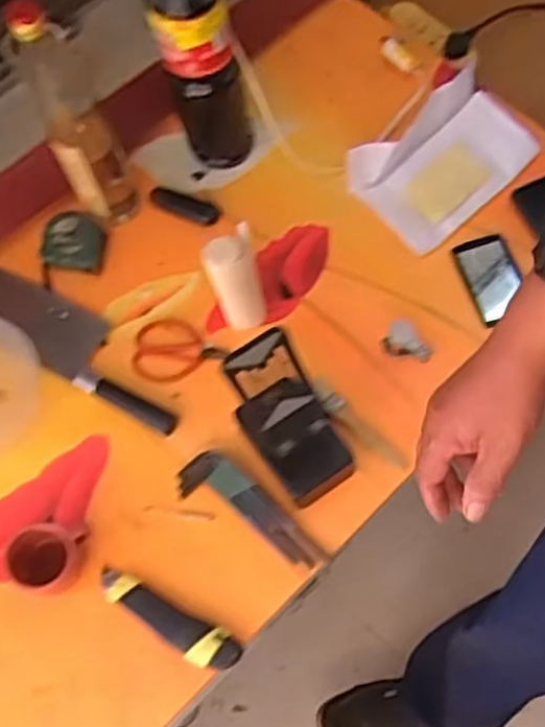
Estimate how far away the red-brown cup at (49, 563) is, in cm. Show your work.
Opposite edges: (4, 558), (83, 558)
Actual size parallel to the image plane ≈ 7.6 cm
Apparent size = 83 - 4 = 79 px
Focal length ≈ 780 px
Distance from the camera = focal length × actual size / apparent size = 780 × 7.6 / 79 = 75.0 cm
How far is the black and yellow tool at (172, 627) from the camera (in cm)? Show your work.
Opposite edges: (101, 580), (238, 662)
Actual size parallel to the image plane ≈ 15.3 cm
Apparent size = √((238 - 101)² + (662 - 580)²) = 160 px
Distance from the camera = focal length × actual size / apparent size = 780 × 15.3 / 160 = 74.6 cm
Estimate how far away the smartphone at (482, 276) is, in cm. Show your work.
Opposite edges: (463, 242), (500, 320)
Actual size parallel to the image plane ≈ 9.8 cm
Apparent size = √((500 - 463)² + (320 - 242)²) = 86 px
Distance from the camera = focal length × actual size / apparent size = 780 × 9.8 / 86 = 88.9 cm
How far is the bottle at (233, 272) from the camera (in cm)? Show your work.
Opposite edges: (221, 235), (251, 332)
Actual size parallel to the image plane ≈ 10.5 cm
Apparent size = √((251 - 221)² + (332 - 235)²) = 102 px
Distance from the camera = focal length × actual size / apparent size = 780 × 10.5 / 102 = 80.3 cm
